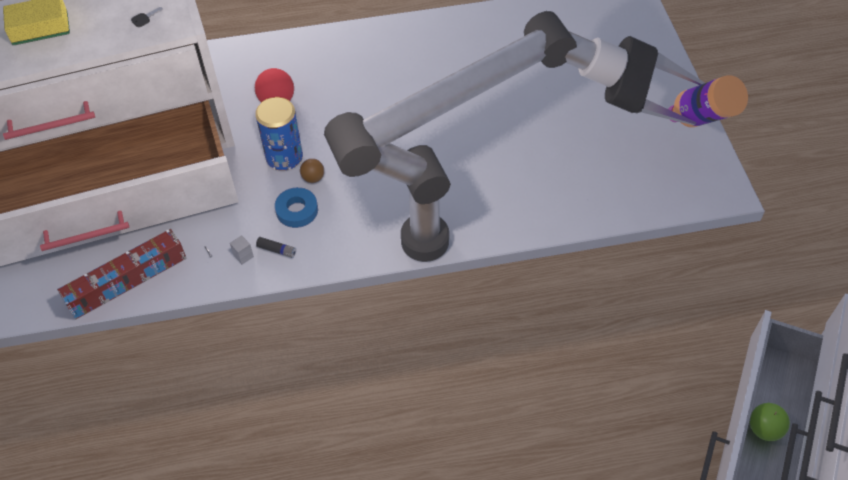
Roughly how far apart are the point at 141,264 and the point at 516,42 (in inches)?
26.71

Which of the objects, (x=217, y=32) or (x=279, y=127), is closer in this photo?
(x=279, y=127)

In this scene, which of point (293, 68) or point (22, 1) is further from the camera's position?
point (293, 68)

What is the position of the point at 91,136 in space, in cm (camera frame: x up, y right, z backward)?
(17.7, -57.0, -163.7)

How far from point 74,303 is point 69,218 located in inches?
5.44

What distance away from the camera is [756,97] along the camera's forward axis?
101.35 inches

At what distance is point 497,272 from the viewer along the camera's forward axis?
7.429 ft

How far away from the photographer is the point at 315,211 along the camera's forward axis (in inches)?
62.95

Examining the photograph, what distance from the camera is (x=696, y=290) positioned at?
7.310ft

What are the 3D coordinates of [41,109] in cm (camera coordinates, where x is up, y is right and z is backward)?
(20.2, -59.3, -148.2)

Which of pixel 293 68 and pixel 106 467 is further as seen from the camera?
pixel 106 467

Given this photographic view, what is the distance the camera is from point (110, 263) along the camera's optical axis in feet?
4.940

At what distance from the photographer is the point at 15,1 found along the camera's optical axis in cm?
153.3

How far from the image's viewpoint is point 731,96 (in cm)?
150.3

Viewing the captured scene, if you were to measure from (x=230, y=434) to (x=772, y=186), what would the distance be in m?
1.447

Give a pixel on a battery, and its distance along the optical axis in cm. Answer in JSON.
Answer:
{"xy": [276, 247], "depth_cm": 155.5}

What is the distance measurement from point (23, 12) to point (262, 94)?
41.4 centimetres

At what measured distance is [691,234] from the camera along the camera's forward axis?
7.610 ft
